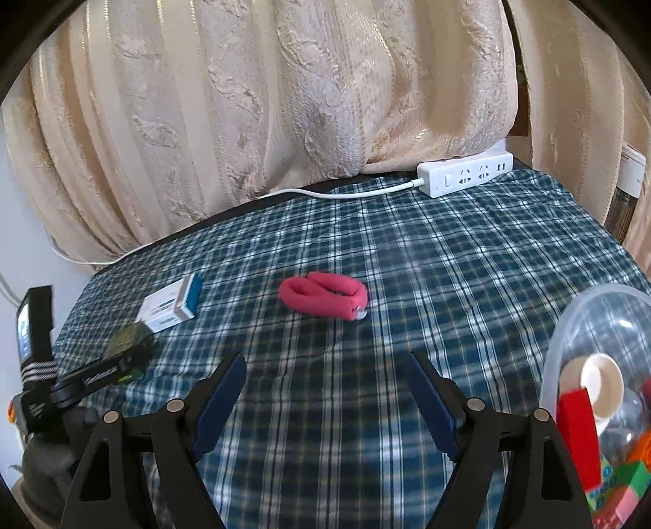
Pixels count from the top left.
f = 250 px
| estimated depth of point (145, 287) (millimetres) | 360 |
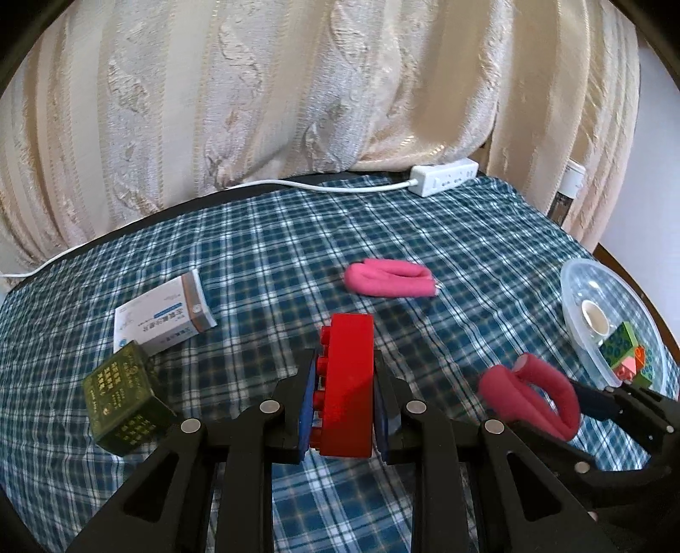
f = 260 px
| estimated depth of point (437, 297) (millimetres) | 230 |
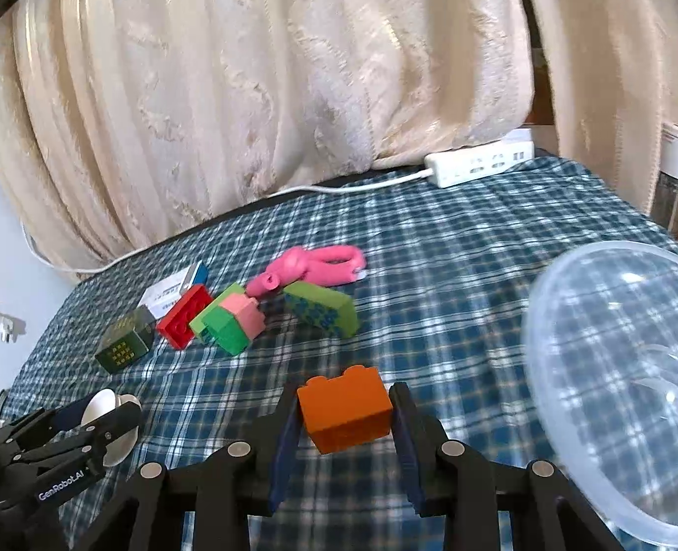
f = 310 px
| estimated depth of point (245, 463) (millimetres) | 65 |
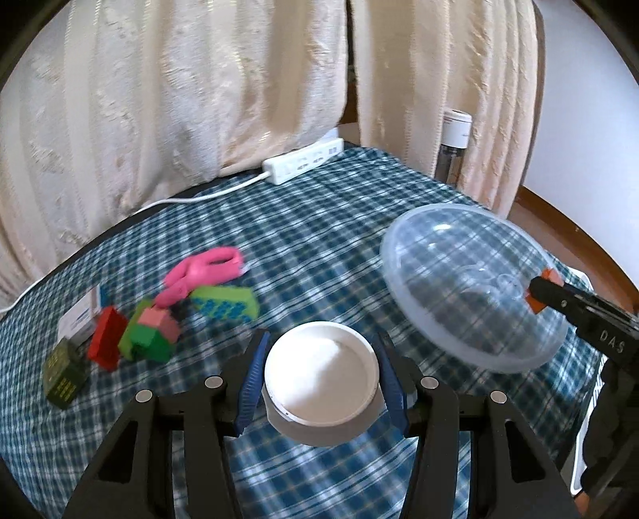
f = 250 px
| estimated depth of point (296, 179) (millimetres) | 424 |
